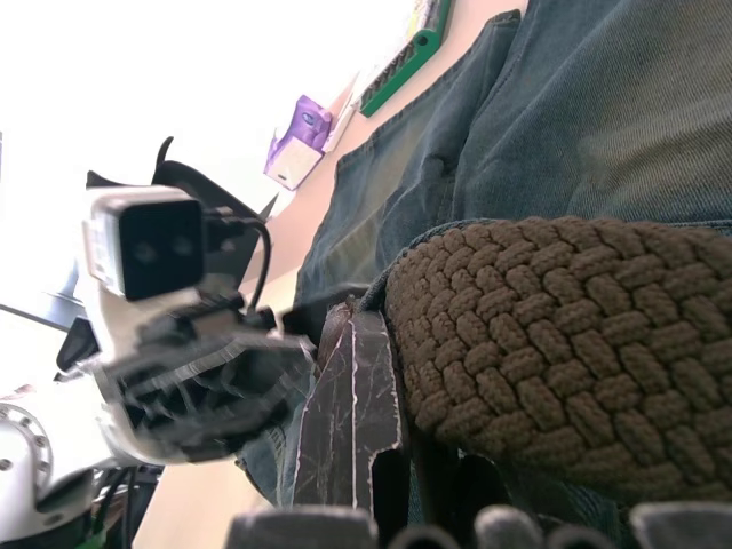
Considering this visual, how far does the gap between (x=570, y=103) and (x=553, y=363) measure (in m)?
0.218

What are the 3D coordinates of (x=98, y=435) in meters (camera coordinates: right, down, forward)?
(-0.134, 0.081, 0.223)

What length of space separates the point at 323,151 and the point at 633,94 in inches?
21.46

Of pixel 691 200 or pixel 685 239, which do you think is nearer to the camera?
pixel 685 239

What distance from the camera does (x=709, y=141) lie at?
0.519ft

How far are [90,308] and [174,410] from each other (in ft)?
0.193

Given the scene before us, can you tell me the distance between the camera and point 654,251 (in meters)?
0.063

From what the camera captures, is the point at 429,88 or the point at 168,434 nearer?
the point at 168,434

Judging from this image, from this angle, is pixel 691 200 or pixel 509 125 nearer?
pixel 691 200

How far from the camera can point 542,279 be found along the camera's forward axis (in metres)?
0.066

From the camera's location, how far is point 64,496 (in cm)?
23.3

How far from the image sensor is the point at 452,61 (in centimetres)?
44.4

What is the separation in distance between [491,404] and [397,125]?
0.444 metres

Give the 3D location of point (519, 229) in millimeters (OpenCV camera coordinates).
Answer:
(26, -7, 74)

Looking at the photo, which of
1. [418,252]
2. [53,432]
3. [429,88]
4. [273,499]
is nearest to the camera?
[418,252]

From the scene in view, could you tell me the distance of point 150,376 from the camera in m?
0.166

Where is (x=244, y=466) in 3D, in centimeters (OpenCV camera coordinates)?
(-9.6, 15.3, 35.5)

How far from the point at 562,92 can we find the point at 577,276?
219mm

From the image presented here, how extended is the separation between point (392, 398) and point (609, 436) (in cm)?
2.8

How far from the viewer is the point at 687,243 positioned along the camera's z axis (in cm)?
6.3

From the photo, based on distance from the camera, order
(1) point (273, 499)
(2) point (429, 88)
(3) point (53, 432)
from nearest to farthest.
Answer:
(3) point (53, 432) < (1) point (273, 499) < (2) point (429, 88)

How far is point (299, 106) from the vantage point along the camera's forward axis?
2.286 feet

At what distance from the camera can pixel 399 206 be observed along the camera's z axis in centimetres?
31.6
